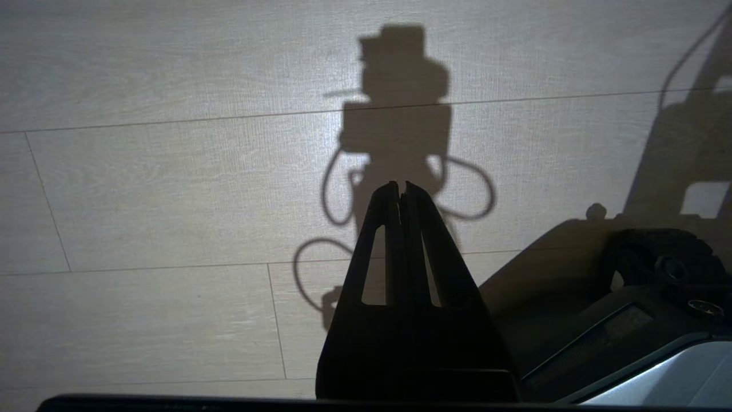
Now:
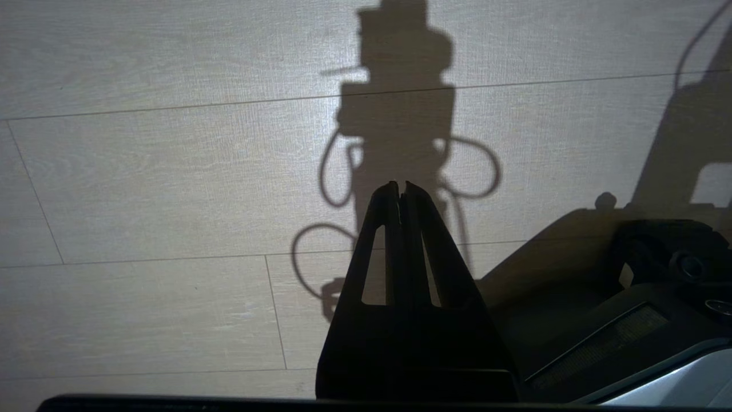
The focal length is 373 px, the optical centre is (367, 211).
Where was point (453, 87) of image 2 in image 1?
[448, 103]
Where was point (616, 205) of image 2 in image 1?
[606, 215]
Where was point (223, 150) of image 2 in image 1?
[230, 161]
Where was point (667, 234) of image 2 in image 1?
[654, 242]
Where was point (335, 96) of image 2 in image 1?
[337, 111]
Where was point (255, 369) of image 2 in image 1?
[255, 379]
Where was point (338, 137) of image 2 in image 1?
[340, 155]
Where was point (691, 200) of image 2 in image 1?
[679, 212]
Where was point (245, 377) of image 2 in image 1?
[245, 387]
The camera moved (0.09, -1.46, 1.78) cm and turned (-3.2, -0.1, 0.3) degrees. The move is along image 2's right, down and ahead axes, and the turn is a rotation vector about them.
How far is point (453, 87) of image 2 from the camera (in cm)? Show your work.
Same point in image 1: (448, 103)
Lens distortion: small
With the camera's turn undone = (448, 103) rotated by (3.2, 0.1, -0.3) degrees = (450, 80)
Shift in y = 80 - 87 = -7 px, too small to triangulate
Depth by eye ≈ 42.3 cm
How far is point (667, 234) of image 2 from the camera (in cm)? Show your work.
Same point in image 1: (654, 242)
Lens distortion: small
With the camera's turn undone = (654, 242) rotated by (3.2, 0.1, -0.3) degrees = (654, 220)
Shift in y = 220 - 234 = -14 px
Pixels from centre = 220 - 211 = 9 px
Depth = (focal length × move down - pixels from centre × move ahead) / shift = (373 × (-1.46) - 9 × 1.78) / (-14) = (-544.58 - 16.02) / (-14) = -560.6 / (-14) = 40.0 cm
